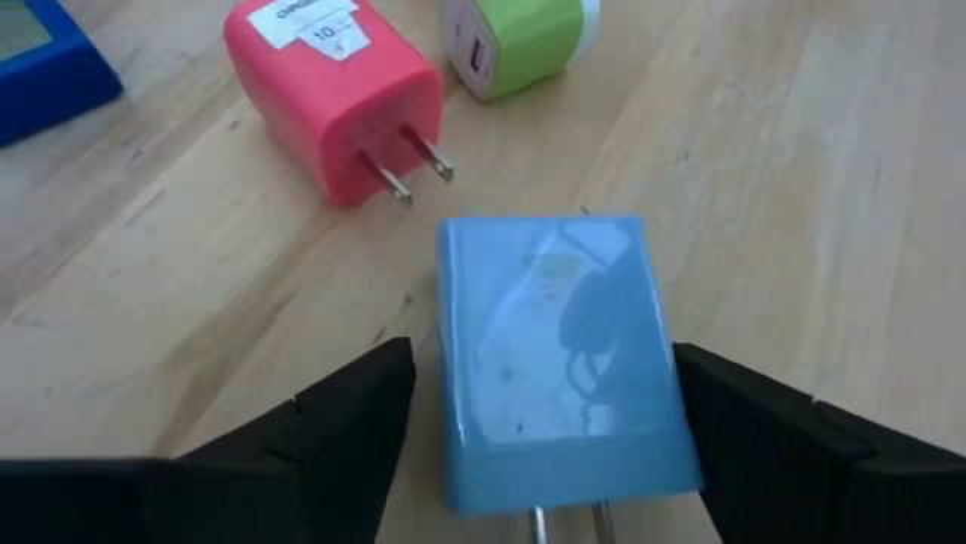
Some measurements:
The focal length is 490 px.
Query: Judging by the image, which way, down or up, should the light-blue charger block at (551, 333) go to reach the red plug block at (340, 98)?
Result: up
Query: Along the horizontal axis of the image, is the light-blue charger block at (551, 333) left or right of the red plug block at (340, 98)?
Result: right
